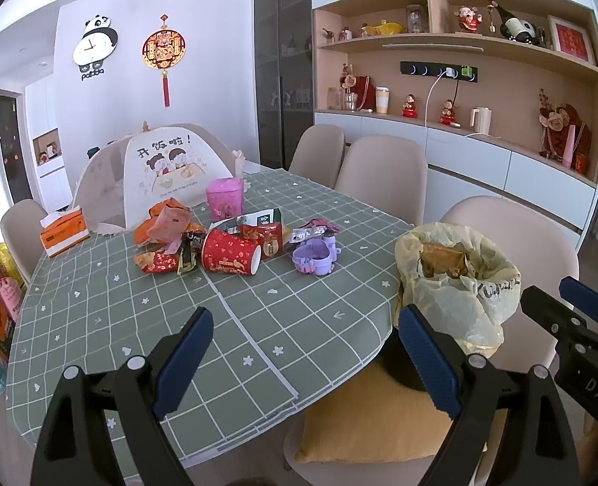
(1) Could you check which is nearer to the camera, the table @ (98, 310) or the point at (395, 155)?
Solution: The table @ (98, 310).
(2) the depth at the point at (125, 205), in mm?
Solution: About 567 mm.
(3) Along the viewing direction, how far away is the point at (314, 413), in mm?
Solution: About 422 mm.
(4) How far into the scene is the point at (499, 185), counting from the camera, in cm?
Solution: About 82.3 cm.
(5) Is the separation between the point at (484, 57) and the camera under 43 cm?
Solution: No.
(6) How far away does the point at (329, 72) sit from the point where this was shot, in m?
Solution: About 1.480 m.
